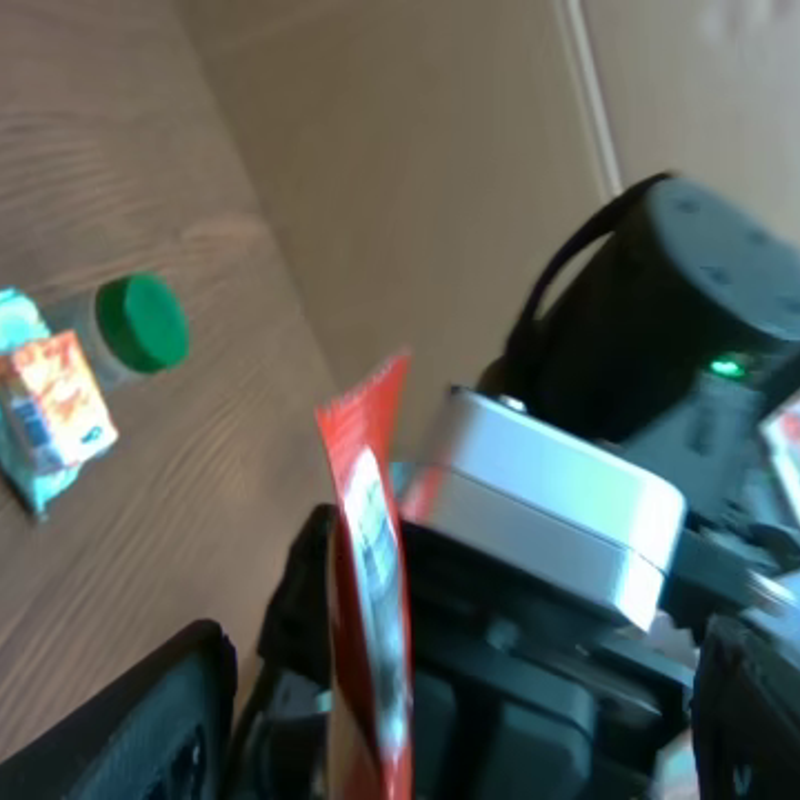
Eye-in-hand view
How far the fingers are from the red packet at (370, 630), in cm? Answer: 1.3 cm
